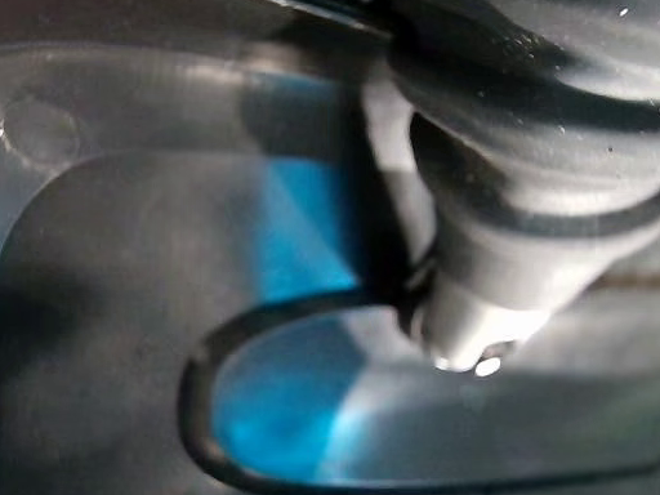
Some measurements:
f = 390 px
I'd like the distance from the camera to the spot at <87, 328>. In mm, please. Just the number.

93

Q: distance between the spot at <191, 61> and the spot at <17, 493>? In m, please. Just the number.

0.115

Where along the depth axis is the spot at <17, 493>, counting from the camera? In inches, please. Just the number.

3.7

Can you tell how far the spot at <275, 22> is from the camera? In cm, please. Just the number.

8.2

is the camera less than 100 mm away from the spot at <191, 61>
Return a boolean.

True

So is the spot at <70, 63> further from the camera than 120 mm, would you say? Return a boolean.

False

